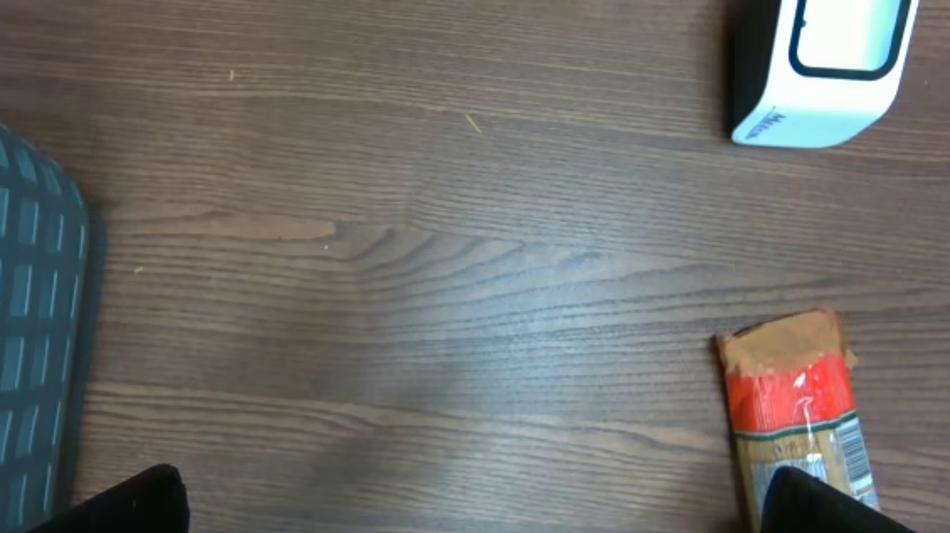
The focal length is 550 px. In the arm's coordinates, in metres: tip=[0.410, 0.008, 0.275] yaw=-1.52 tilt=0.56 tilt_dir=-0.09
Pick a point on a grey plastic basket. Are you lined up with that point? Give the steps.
Grey plastic basket: pixel (7, 212)
Where the gripper would land: (430, 394)
Offset right in the picture: about -0.212 m
Offset up in the picture: about 0.094 m
Picture right, in the arm's axes = (cos(yaw), sin(yaw)) = (cos(-1.52), sin(-1.52)) = (0.051, -0.999)
Picture up, in the arm's axes = (-sin(yaw), cos(yaw)) = (0.999, 0.051)
Move = offset right * picture right + offset up * picture up = -0.212 * (0.051, -0.999) + 0.094 * (0.999, 0.051) = (0.083, 0.217) m
New position = tip + move = (0.410, 0.008) + (0.083, 0.217) = (0.493, 0.225) m
Distance to move = sqrt(0.083^2 + 0.217^2) = 0.232 m
Lined up (within 0.02 m)? 0.232 >= 0.02, so no
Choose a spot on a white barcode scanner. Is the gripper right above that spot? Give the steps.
White barcode scanner: pixel (819, 49)
Where the gripper would land: (430, 394)
Offset right in the picture: about 0.243 m
Offset up in the picture: about 0.223 m
Picture right, in the arm's axes = (cos(yaw), sin(yaw)) = (cos(-1.52), sin(-1.52)) = (0.051, -0.999)
Picture up, in the arm's axes = (-sin(yaw), cos(yaw)) = (0.999, 0.051)
Move = offset right * picture right + offset up * picture up = 0.243 * (0.051, -0.999) + 0.223 * (0.999, 0.051) = (0.235, -0.231) m
New position = tip + move = (0.410, 0.008) + (0.235, -0.231) = (0.645, -0.223) m
Distance to move = sqrt(0.235^2 + (-0.231)^2) = 0.330 m
Lined up (within 0.02 m)? 0.330 >= 0.02, so no
